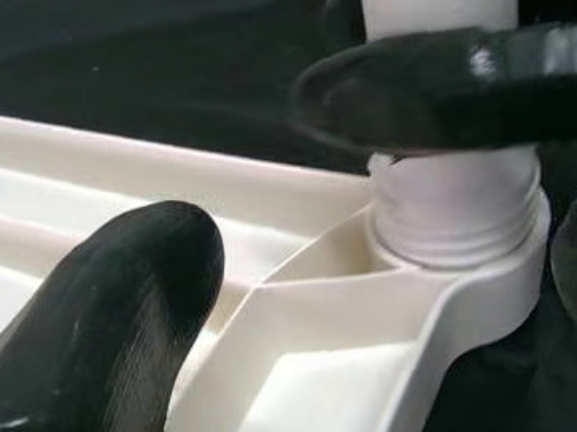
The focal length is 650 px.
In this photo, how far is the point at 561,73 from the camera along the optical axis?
116mm

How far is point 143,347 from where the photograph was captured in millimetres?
73

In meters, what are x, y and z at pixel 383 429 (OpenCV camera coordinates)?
(0.022, 0.048, 0.147)

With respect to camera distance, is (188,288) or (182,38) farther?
(182,38)

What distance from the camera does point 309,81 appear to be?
0.14m

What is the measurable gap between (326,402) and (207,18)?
11.60 inches

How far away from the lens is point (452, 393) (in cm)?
18.6

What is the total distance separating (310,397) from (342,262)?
0.135 ft

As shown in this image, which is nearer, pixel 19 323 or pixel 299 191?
pixel 19 323

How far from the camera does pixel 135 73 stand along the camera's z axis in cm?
36.3

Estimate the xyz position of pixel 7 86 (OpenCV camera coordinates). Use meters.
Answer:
(-0.161, -0.075, 0.377)

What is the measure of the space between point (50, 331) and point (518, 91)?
0.09 meters

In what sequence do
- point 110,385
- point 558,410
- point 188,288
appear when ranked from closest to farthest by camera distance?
point 110,385 → point 188,288 → point 558,410

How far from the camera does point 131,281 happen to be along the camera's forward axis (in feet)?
0.24

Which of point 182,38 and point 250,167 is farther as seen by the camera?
point 182,38

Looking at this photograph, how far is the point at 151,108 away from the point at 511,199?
219 millimetres

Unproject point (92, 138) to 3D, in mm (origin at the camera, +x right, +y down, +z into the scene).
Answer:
(-75, -30, 252)

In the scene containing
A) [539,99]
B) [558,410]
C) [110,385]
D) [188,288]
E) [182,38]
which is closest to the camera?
[110,385]

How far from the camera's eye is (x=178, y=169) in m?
0.23

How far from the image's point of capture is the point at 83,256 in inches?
3.00

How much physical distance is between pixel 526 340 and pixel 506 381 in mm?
17

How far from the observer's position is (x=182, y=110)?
0.33 m
